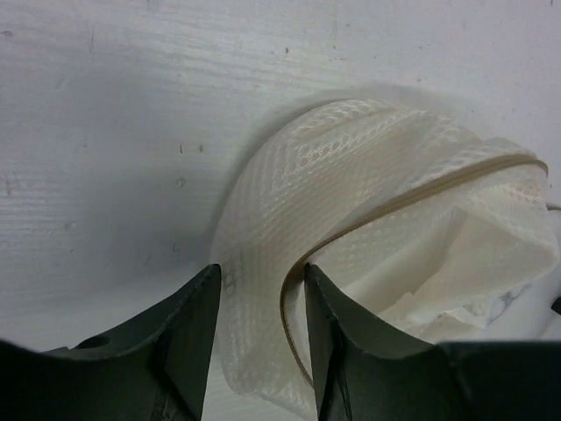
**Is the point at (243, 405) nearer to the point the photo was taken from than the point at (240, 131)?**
no

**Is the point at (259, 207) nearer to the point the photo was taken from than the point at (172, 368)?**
no

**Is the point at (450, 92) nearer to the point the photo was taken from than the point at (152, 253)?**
no

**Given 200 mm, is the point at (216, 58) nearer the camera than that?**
yes

